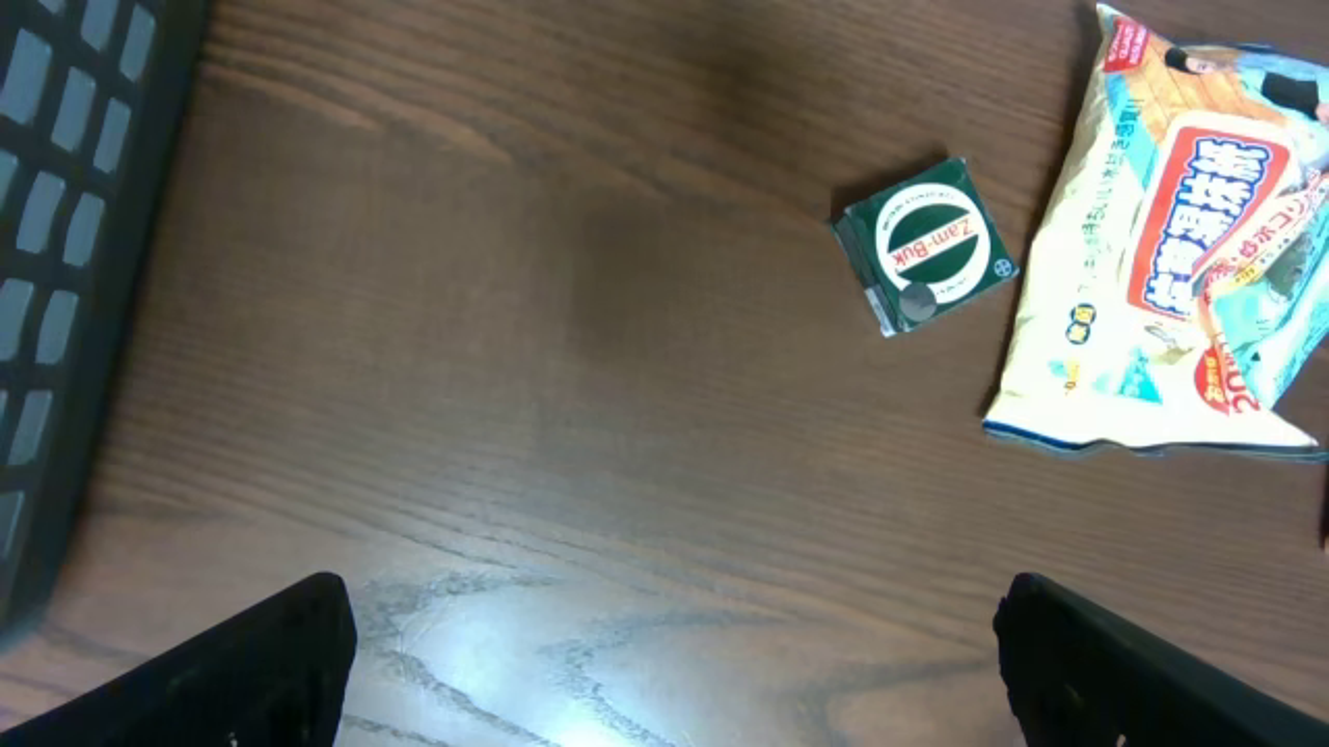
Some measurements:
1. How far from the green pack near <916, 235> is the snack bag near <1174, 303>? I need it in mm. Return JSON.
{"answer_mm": 116}
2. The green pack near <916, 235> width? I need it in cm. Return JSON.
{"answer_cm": 6.5}
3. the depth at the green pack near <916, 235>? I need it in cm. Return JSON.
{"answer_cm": 30.4}
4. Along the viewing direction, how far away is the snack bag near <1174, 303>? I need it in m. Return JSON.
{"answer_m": 0.295}
